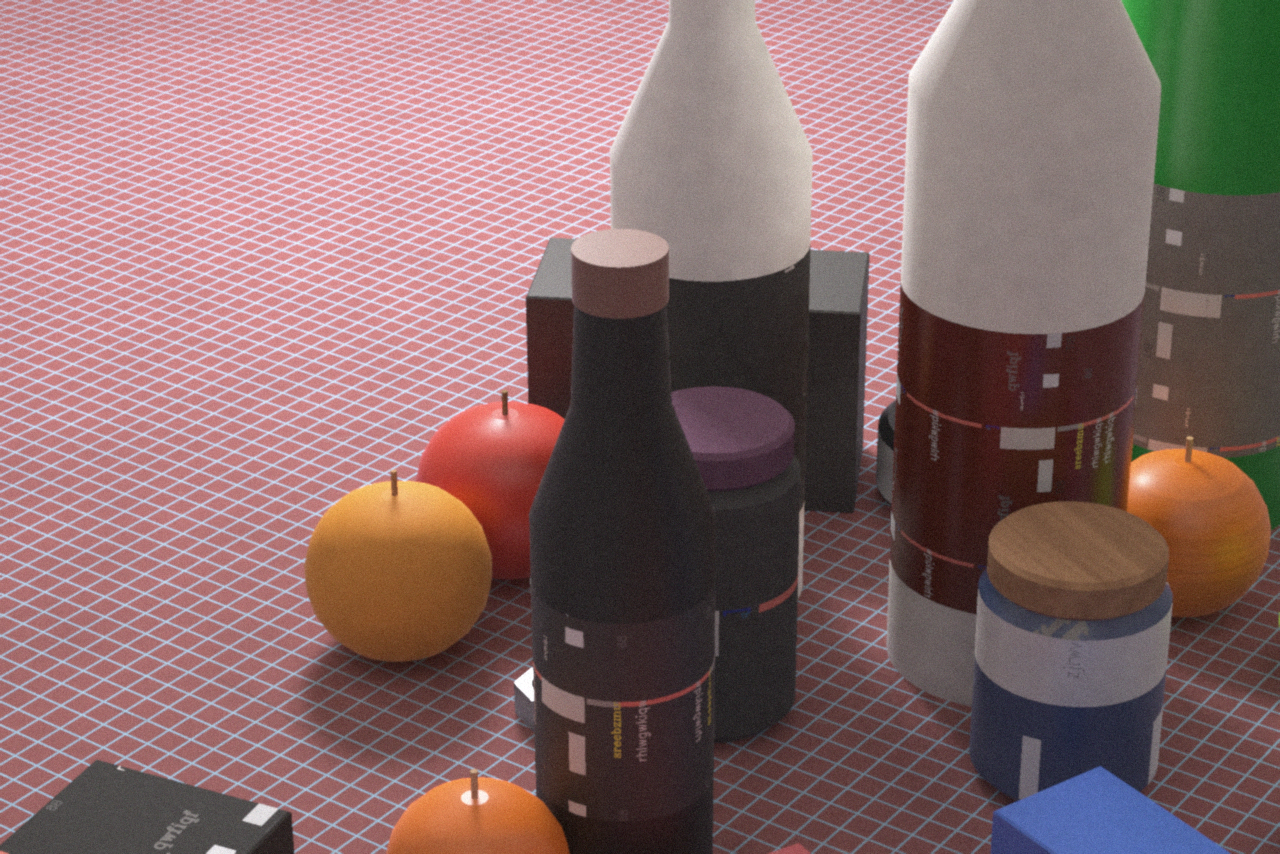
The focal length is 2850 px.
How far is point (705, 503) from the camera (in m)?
0.907
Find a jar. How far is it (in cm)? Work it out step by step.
Position in the image: (1070, 648)
Endpoints: (975, 647), (1167, 657)
Span in pixels = sqrt((1167 - 975)^2 + (657 - 647)^2) = 192 px
Physical span: about 6.6 cm
Depth = focal length * physical span / span in pixels = 2850 * 6.6 / 192 = 98.0 cm
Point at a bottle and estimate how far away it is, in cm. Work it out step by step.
Position in the image: (623, 578)
Endpoints: (530, 541), (715, 541)
Span in pixels = 715 - 530 = 185 px
Physical span: about 5.9 cm
Depth = focal length * physical span / span in pixels = 2850 * 5.9 / 185 = 90.9 cm
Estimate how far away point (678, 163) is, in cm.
103.7
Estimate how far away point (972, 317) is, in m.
1.000
